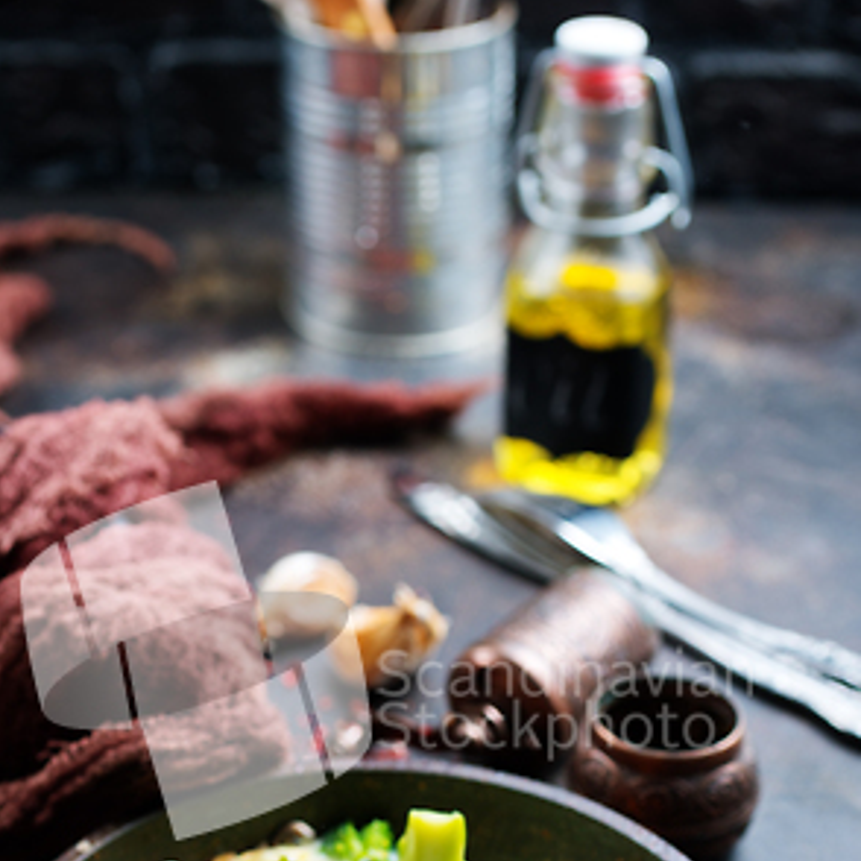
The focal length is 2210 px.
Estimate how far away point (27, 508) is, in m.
0.66
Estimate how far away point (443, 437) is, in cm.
87.6
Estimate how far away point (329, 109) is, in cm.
86.1
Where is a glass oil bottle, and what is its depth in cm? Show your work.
Pixel: (590, 270)
Endpoints: (578, 499), (607, 19)
Apparent size = sqrt((607 - 578)**2 + (499 - 19)**2) = 481 px
True size ~ 16.9 cm
Distance = focal length * true size / apparent size = 2210 * 16.9 / 481 = 77.6 cm
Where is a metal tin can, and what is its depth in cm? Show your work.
Pixel: (399, 185)
Endpoints: (390, 355), (405, 36)
Apparent size = sqrt((405 - 390)**2 + (355 - 36)**2) = 319 px
True size ~ 12.8 cm
Distance = focal length * true size / apparent size = 2210 * 12.8 / 319 = 88.7 cm
